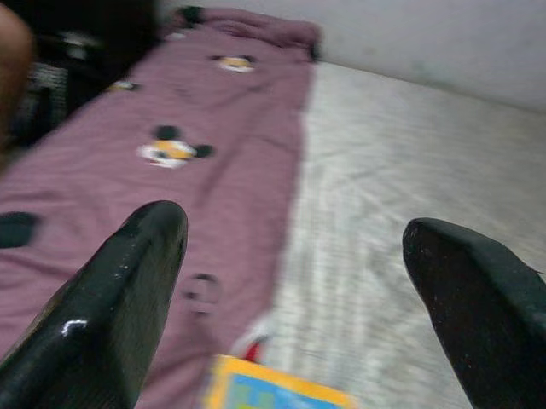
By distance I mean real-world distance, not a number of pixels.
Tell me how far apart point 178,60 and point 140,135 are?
1.268 ft

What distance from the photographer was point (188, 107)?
80.9cm

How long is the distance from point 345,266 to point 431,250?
0.484 metres

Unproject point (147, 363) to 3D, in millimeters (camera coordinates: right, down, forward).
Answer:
(-28, 35, 76)

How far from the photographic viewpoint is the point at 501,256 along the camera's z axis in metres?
0.069

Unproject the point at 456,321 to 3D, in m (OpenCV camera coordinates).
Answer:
(0.040, 0.026, 0.076)

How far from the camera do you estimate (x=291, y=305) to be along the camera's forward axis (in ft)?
1.595

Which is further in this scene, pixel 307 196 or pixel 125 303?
pixel 307 196

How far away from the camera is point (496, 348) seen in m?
0.063

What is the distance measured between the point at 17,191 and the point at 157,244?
587 mm

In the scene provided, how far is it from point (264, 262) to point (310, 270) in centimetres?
8.8

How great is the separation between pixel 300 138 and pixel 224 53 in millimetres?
451

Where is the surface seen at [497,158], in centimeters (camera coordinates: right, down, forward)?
(60.1, -12.5, 93.5)

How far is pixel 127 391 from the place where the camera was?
66mm

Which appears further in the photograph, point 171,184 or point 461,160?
point 461,160

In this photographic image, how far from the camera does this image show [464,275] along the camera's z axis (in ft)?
0.237

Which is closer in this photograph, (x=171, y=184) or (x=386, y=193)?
(x=171, y=184)

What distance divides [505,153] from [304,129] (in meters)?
0.579

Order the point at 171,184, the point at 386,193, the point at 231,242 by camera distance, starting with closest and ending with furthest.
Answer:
the point at 231,242 → the point at 171,184 → the point at 386,193

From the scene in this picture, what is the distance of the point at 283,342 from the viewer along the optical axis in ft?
1.459

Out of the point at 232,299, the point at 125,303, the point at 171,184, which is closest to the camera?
the point at 125,303

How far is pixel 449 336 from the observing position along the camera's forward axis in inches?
3.14

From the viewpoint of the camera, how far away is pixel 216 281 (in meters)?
0.458
